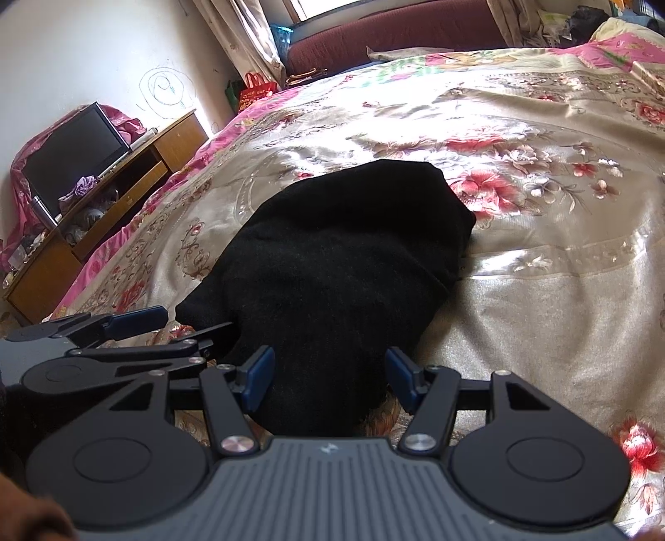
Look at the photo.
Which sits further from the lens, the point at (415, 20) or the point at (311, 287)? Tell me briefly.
The more distant is the point at (415, 20).
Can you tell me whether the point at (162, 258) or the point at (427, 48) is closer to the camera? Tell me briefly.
Going with the point at (162, 258).
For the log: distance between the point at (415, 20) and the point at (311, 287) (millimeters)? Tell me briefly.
About 2250 millimetres, straight-line.
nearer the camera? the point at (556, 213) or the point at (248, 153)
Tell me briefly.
The nearer one is the point at (556, 213).
